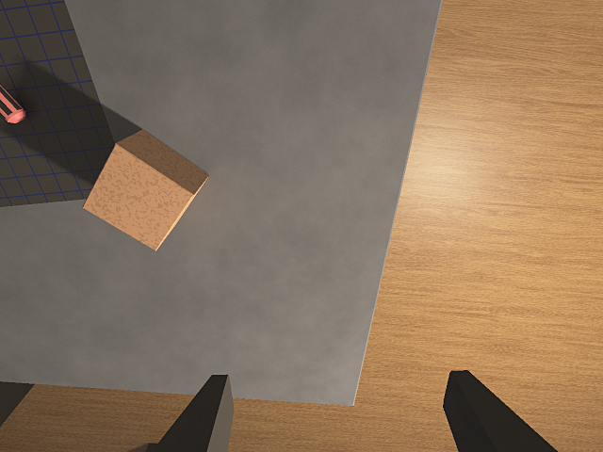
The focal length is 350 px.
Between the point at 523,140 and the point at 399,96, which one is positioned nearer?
the point at 399,96

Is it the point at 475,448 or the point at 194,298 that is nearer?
the point at 475,448

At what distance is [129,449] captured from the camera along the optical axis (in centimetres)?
161.0

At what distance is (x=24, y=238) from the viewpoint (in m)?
0.35

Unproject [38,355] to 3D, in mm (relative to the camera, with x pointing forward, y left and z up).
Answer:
(422, 317, -156)

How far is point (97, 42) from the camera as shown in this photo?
0.27 metres

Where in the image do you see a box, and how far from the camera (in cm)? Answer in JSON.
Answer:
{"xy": [144, 188], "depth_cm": 26.7}

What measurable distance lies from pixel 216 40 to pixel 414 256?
963 millimetres

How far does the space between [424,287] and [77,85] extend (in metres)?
1.10

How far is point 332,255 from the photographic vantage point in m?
0.35

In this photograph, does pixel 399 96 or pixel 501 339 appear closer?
pixel 399 96

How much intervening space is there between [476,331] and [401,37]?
4.032 feet

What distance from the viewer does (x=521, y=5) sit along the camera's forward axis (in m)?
0.79

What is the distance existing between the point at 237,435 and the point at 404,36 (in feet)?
5.59

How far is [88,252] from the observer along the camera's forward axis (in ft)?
1.16

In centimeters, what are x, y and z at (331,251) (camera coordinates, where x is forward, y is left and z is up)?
(34.6, -2.9, -2.6)

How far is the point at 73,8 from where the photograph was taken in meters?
0.26

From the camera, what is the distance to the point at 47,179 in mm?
317
